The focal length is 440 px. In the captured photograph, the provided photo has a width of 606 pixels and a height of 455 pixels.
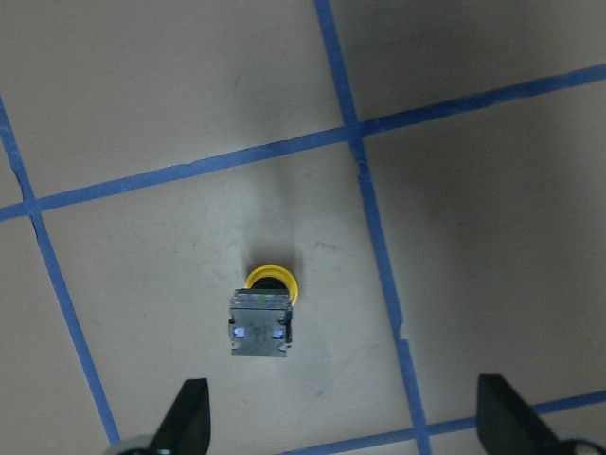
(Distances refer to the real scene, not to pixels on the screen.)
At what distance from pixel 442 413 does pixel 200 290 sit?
212 millimetres

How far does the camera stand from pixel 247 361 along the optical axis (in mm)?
340

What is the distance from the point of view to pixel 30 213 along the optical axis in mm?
322

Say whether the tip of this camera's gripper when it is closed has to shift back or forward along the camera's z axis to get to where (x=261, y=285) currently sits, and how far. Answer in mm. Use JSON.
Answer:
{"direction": "forward", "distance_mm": 142}

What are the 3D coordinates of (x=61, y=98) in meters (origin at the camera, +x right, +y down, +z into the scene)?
(-0.171, -0.092, 0.306)

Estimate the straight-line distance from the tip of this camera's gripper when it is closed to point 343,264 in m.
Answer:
0.167

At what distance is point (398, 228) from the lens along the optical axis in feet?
1.042

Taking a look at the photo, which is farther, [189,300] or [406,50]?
[189,300]

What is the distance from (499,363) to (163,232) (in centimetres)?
27.2

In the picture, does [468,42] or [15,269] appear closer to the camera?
[468,42]

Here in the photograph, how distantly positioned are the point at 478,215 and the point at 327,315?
0.132 meters

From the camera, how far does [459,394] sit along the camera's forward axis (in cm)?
34.1

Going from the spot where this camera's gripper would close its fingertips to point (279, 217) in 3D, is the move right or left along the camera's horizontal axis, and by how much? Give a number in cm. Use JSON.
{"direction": "left", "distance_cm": 3.1}

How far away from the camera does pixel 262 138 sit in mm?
308

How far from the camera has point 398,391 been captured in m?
0.342

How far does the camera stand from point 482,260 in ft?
1.052

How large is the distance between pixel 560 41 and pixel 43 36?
349 millimetres

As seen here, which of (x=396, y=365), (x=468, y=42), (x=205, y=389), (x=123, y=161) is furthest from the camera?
(x=396, y=365)

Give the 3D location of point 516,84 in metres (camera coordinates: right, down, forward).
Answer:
(0.142, -0.098, 0.296)

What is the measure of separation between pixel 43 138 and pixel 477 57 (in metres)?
0.307

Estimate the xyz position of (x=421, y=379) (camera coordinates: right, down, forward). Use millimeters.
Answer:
(90, 116, 340)

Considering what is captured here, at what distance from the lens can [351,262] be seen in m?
0.323

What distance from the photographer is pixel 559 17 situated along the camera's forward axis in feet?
0.947

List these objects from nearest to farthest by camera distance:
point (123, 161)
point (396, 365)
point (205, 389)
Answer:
point (205, 389) < point (123, 161) < point (396, 365)

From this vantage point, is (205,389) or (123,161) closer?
(205,389)

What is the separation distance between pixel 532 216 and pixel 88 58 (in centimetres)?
33.0

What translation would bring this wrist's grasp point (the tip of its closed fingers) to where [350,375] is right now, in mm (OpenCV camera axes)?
(23, 56, 180)
